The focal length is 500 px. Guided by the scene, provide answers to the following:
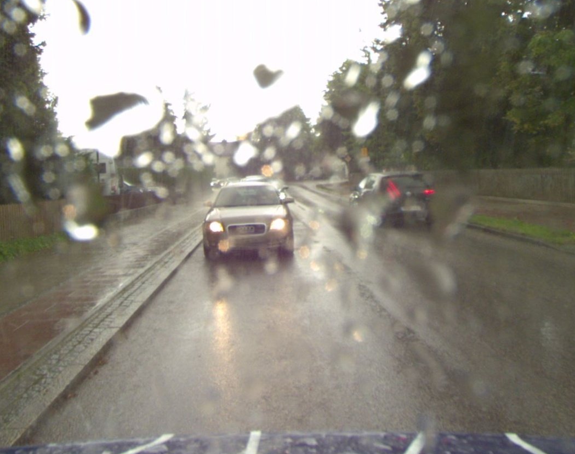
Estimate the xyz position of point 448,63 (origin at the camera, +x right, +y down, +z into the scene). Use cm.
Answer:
(673, -693, 2098)

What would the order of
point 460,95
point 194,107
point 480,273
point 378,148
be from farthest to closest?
point 194,107, point 378,148, point 460,95, point 480,273

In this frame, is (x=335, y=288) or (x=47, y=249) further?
(x=47, y=249)

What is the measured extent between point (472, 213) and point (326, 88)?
34124mm

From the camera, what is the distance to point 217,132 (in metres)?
49.2

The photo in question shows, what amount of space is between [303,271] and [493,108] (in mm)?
13225

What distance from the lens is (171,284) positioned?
25.6 ft

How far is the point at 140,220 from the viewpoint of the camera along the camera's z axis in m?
19.6

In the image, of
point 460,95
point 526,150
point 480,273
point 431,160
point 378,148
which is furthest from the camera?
point 378,148

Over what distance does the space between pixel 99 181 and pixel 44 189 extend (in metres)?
3.46

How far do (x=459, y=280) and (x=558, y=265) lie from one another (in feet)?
6.62

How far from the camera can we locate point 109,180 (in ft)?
58.6

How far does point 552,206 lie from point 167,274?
11.9 m

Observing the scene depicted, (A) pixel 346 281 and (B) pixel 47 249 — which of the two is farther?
(B) pixel 47 249

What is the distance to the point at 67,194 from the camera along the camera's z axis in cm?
1278

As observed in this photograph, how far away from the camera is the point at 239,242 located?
8.84 meters

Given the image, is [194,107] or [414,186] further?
[194,107]

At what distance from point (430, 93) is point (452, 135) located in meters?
1.89

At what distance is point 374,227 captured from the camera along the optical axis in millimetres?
14557

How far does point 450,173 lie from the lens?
73.2 feet

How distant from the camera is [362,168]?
44.3 m

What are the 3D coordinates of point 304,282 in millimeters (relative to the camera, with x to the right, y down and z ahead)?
(238, 833, 7827)

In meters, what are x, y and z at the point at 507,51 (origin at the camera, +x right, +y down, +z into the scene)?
(6.78, -5.48, 15.53)
